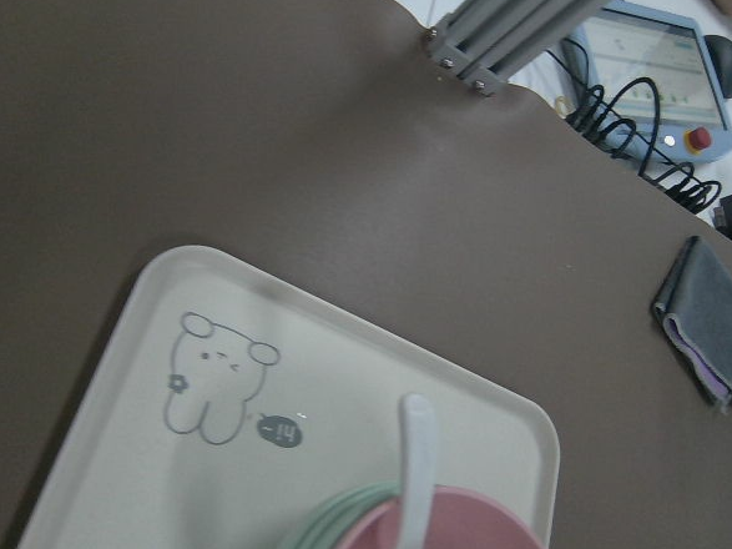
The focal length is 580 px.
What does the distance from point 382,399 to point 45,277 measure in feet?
0.674

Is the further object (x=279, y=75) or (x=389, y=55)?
(x=389, y=55)

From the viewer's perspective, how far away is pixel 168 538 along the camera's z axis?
11.45 inches

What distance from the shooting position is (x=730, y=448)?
0.542 metres

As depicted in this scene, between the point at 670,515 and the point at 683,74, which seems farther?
the point at 683,74

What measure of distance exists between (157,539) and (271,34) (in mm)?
319

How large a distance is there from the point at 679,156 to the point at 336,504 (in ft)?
2.231

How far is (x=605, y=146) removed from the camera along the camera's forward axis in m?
0.675

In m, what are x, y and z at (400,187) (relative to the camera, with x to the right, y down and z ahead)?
(0.025, -0.063, 0.421)

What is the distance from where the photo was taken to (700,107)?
32.34 inches

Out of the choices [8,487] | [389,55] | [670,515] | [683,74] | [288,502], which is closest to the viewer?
[8,487]

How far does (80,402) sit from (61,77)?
0.178m

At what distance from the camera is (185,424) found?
12.11 inches

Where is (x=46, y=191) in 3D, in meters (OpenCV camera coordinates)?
(-0.168, -0.044, 0.302)

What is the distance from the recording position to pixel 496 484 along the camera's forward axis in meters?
0.399

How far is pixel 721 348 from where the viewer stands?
55.8 cm

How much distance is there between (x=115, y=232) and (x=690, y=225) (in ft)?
1.797

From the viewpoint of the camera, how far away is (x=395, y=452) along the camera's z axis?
1.203 feet

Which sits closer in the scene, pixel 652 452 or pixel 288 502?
pixel 288 502

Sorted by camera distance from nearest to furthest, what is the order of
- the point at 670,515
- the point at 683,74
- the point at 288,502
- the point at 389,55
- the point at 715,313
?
the point at 288,502 → the point at 389,55 → the point at 670,515 → the point at 715,313 → the point at 683,74

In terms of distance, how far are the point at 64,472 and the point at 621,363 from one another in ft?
1.388

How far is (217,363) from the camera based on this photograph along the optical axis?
32.4 centimetres

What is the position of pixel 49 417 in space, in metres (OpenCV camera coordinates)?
(-0.154, 0.069, 0.279)
